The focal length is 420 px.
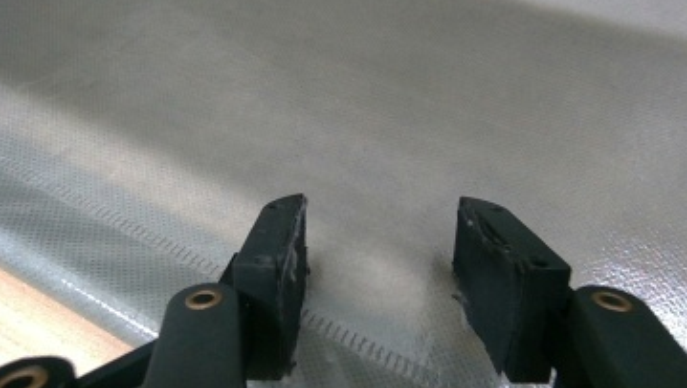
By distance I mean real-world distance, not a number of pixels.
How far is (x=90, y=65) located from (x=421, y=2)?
138 millimetres

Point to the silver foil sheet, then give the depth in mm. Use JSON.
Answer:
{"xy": [418, 96], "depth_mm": 152}

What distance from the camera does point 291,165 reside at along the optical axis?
0.123m

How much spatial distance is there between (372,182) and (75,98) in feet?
0.378

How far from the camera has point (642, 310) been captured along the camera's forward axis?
61 mm

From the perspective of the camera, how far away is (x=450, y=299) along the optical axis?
9.3cm

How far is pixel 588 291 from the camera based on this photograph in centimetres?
6.5

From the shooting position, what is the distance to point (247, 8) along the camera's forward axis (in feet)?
0.592

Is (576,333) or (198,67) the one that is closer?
(576,333)

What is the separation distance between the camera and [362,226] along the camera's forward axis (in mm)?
103

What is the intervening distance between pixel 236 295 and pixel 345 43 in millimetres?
129

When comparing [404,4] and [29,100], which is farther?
[404,4]

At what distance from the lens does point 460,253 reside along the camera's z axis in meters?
0.092

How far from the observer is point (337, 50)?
165 millimetres

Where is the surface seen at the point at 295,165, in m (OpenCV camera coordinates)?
(-0.014, -0.008, 0.123)

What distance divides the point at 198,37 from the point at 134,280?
10.4 cm

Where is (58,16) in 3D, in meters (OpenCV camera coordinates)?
(-0.122, -0.076, 0.178)

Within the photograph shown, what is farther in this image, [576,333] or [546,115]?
[546,115]
